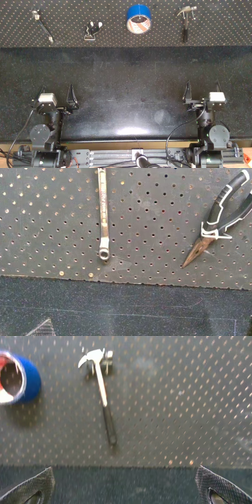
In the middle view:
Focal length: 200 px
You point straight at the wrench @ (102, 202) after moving eight centimetres left and one centimetre up.
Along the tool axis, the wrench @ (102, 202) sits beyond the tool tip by twenty-three centimetres.
